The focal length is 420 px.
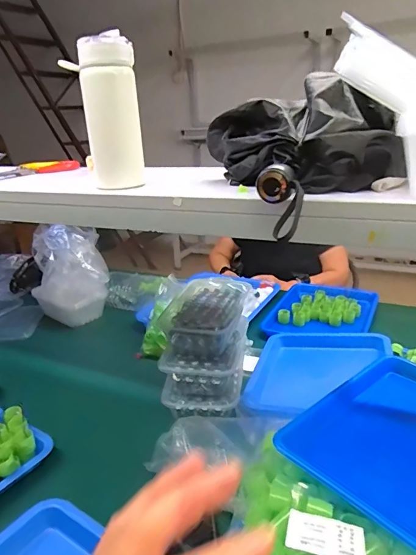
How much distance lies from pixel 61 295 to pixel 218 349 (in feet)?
2.221

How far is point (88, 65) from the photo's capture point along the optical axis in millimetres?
543

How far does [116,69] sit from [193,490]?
0.536 meters

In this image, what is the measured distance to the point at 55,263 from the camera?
1.164 meters

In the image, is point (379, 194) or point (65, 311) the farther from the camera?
point (65, 311)

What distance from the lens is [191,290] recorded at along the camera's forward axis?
844mm

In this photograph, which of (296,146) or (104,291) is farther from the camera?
(104,291)

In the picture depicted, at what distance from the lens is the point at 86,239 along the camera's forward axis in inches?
48.19

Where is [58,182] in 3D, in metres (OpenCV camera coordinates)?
(-0.290, -0.184, 0.810)

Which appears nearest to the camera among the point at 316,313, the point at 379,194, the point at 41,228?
the point at 379,194

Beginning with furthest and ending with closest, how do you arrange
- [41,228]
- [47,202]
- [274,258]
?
[274,258] → [41,228] → [47,202]

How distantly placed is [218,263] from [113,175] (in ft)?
3.878

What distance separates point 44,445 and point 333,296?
32.01 inches

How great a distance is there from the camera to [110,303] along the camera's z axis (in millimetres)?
1285

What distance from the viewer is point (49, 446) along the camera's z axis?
0.701 meters

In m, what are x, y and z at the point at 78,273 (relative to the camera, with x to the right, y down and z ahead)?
(-0.359, -0.011, 1.158)

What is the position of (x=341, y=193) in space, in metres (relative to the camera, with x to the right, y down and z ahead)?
(0.149, -0.094, 0.467)

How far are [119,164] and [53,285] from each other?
0.727 meters

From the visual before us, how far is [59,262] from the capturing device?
1.163 metres

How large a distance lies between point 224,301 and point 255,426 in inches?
9.27

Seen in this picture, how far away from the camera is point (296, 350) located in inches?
37.95

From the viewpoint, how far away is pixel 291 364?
941 mm

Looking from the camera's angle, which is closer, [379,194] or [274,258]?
[379,194]
